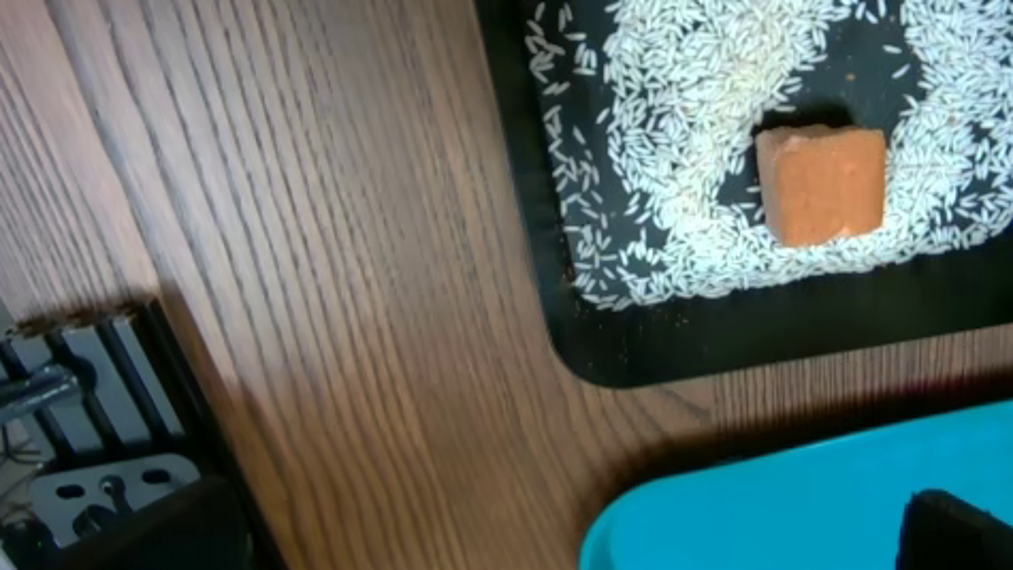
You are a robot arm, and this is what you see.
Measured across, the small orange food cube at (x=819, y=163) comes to 3.9 cm.
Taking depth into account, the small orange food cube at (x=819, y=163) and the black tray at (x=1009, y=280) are 10.3 cm apart.
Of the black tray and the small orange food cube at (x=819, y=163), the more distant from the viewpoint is the black tray.
